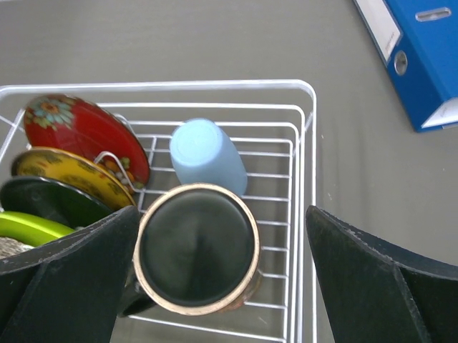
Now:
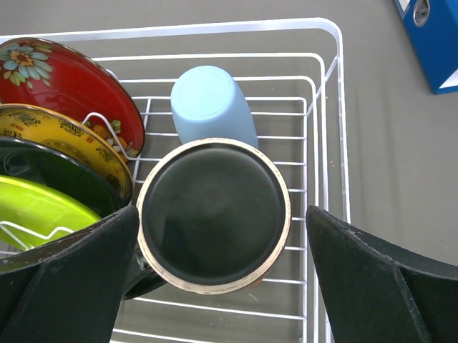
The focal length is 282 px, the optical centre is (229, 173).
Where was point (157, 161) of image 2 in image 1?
[158, 195]
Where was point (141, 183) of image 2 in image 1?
[143, 213]
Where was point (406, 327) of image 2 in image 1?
on the gripper
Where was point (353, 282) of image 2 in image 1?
on the gripper
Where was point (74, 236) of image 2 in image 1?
on the gripper
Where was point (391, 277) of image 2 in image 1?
on the gripper
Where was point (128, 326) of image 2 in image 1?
out of view
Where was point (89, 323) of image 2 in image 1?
on the gripper
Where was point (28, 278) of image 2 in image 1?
on the gripper
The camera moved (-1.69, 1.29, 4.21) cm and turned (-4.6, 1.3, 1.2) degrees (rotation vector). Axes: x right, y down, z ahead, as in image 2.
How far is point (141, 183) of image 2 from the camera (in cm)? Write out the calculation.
Match in image 1: (143, 213)
Lens distortion: small
Without the rotation = (143, 213) rotated by (4.6, -1.3, -1.2) degrees = (137, 192)
Disparity in y = 192 - 183 = 9 px, too small to triangulate
Depth ≈ 33.3 cm
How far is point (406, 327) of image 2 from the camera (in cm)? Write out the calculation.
Match in image 1: it moves with the camera, so can't triangulate
Depth ≈ 6.9 cm
